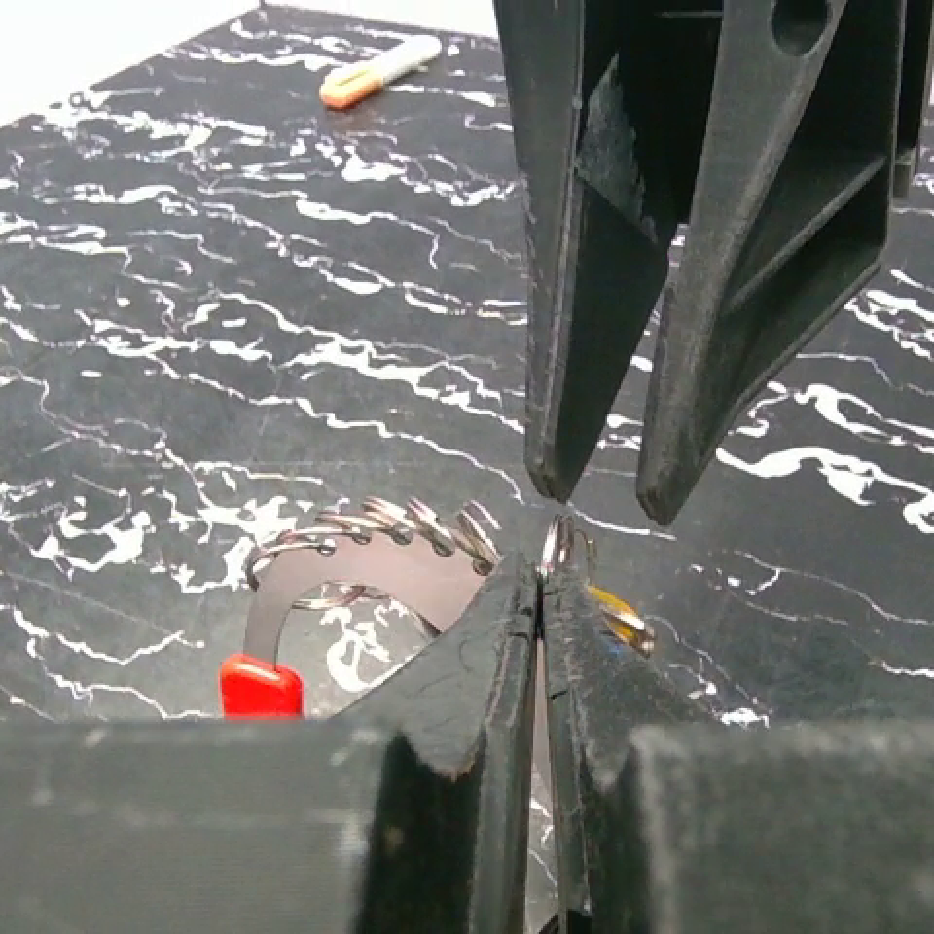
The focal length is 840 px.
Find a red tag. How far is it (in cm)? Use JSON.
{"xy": [261, 689], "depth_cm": 17.9}
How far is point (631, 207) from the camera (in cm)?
16.2
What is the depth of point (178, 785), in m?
0.032
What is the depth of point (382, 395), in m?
0.374
